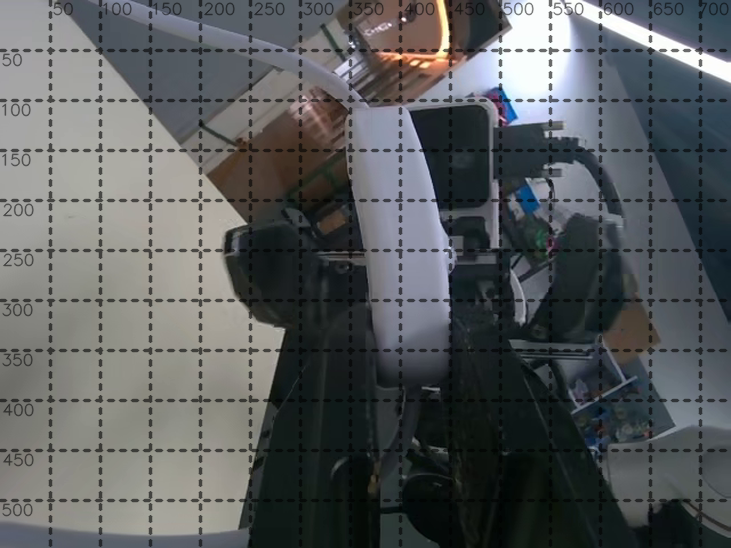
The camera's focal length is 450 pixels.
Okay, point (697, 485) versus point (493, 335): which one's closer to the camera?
Of point (697, 485) and point (493, 335), the shallower in depth is point (493, 335).
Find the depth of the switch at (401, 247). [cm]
The switch at (401, 247) sits 8.4 cm from the camera.
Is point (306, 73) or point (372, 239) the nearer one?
Comparing how far point (306, 73) and point (372, 239) are from the camera, the nearer is point (372, 239).
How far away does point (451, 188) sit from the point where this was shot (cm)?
The camera's distance to point (451, 188) comes out to 17.4 cm.
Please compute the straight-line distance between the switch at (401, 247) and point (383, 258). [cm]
From the switch at (401, 247) to point (383, 258) it is 0.4 cm.
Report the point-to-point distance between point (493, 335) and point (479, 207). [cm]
Point (479, 207) lies at a distance from point (493, 335) of about 10.2 cm.
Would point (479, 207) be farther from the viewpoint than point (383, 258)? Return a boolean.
True
